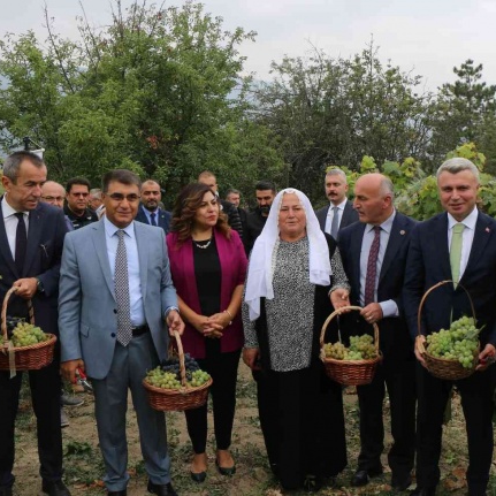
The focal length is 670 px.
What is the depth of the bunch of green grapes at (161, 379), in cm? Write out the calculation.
Endpoints: (145, 377), (183, 386)
True size: about 23.5 cm
Size in the image = sqrt((183 - 145)^2 + (386 - 377)^2) = 39 px
Depth = focal length * true size / size in the image = 670 * 23.5 / 39 = 403.7 cm
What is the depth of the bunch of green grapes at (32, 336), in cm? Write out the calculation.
Endpoints: (11, 334), (49, 334)
True size: about 22.2 cm
Size in the image = 49 - 11 = 38 px
Depth = focal length * true size / size in the image = 670 * 22.2 / 38 = 391.4 cm
